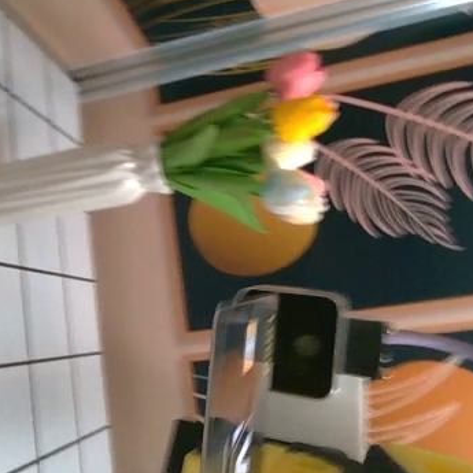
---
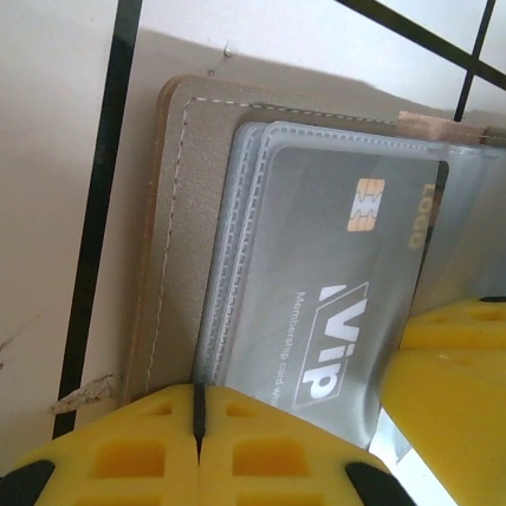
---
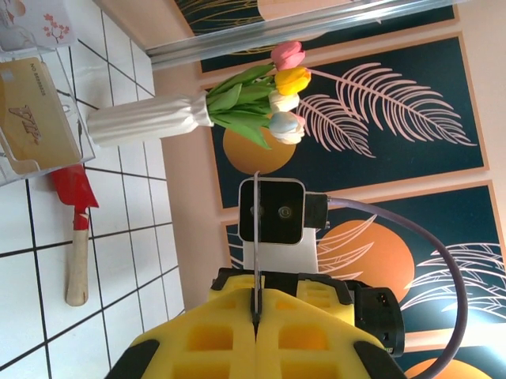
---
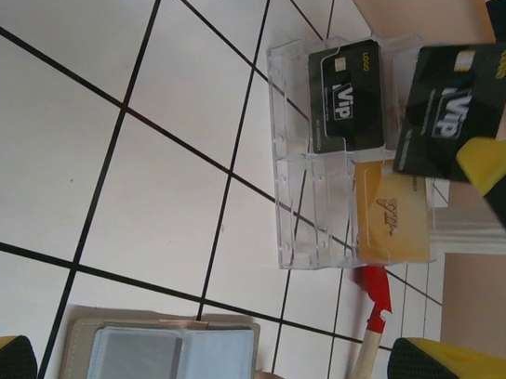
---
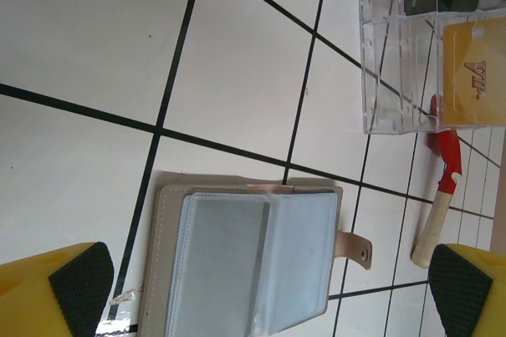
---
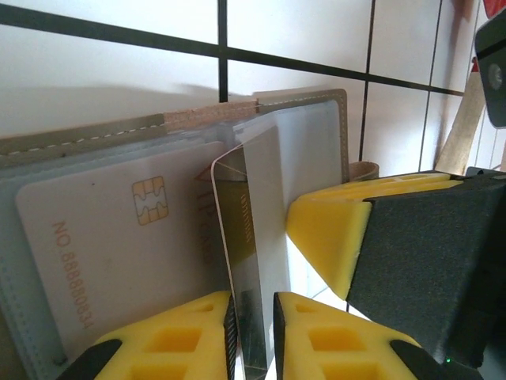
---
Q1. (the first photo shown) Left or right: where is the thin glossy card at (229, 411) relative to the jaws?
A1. My answer: right.

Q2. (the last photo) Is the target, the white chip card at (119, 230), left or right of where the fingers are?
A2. It's left for the white chip card at (119, 230).

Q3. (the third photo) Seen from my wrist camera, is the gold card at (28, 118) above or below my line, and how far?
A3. 0.5 inches up relative to the gripper axis.

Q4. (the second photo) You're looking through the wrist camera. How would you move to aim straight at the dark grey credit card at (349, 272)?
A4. Shift 1.3 inches right and 0.8 inches up.

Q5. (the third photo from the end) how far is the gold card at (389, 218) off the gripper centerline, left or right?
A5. Something like 6.2 inches right.

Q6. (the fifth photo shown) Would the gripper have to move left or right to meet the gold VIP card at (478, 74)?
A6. For the gold VIP card at (478, 74), it's right.

